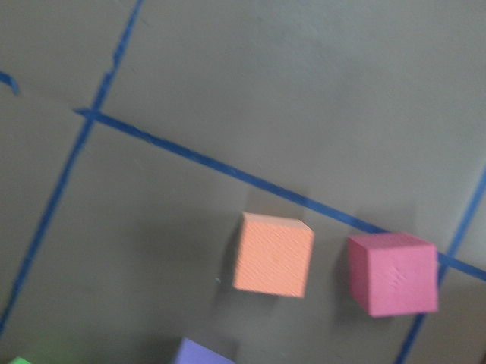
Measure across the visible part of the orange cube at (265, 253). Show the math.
Actual size ≈ 6.2 cm
Edge pixels: (238, 250), (309, 260)
Size in pixels = √((309 − 238)² + (260 − 250)²) = 72 px
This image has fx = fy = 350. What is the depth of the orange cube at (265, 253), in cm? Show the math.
Depth = focal length × actual size / size in pixels = 350 × 6.2 / 72 = 30.1 cm
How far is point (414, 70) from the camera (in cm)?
35.8
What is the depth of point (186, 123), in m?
0.355
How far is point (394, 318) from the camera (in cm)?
36.8
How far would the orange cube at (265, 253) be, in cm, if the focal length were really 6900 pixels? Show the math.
Depth = focal length × actual size / size in pixels = 6900 × 6.2 / 72 = 594.2 cm
